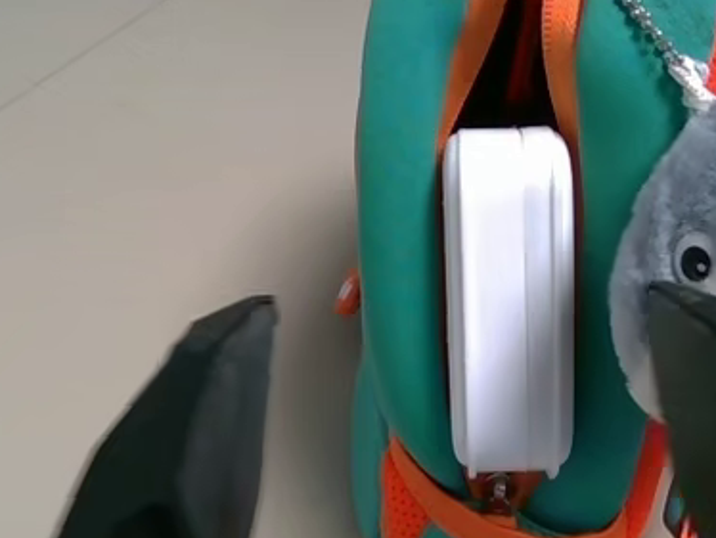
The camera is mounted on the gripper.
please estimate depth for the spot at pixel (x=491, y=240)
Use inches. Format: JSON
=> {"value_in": 6.5}
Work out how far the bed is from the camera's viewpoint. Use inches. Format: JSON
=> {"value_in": null}
